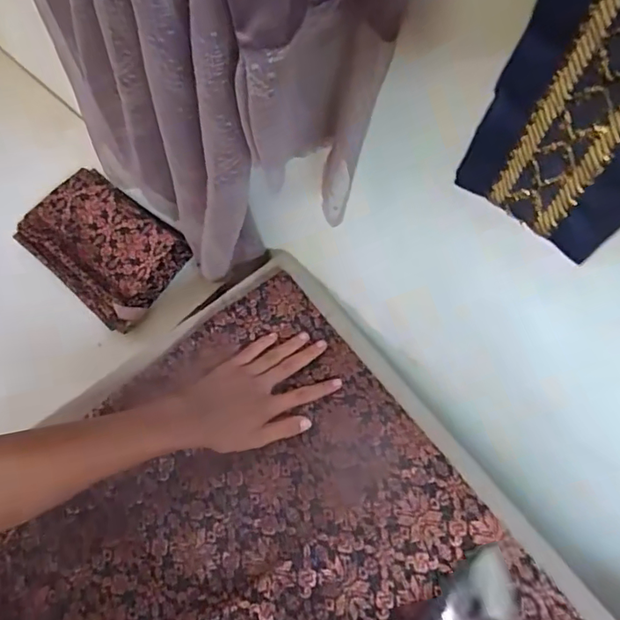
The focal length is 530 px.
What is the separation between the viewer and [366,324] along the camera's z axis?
0.72m

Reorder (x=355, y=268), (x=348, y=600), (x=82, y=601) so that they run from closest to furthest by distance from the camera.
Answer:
1. (x=82, y=601)
2. (x=348, y=600)
3. (x=355, y=268)

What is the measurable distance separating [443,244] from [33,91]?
947mm

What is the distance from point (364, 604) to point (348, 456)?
0.14 m

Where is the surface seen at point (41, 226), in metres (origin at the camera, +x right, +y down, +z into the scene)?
(-0.445, -0.139, 0.819)

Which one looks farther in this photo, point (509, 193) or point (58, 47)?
point (58, 47)

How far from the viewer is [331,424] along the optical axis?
0.62 meters

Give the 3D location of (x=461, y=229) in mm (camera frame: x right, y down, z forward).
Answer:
(159, -90, 599)

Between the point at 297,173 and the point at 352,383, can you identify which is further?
the point at 352,383

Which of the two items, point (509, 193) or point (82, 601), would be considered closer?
point (509, 193)

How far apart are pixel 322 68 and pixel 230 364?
0.35 m

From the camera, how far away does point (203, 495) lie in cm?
57.9

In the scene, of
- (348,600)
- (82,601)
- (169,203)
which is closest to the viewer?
(82,601)

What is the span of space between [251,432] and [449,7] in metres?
0.42

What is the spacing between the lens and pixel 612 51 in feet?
0.45

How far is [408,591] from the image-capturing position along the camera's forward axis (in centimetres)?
56.8

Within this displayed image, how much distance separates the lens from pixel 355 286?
0.70 meters

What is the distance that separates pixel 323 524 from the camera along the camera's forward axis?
57.4cm

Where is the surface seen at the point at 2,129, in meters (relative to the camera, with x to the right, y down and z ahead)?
(-0.700, -0.410, 1.093)

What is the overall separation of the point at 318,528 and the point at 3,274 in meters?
1.09

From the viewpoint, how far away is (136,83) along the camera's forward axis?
54.7 cm

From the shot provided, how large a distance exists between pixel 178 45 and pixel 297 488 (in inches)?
18.03

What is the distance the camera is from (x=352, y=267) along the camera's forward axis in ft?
2.25
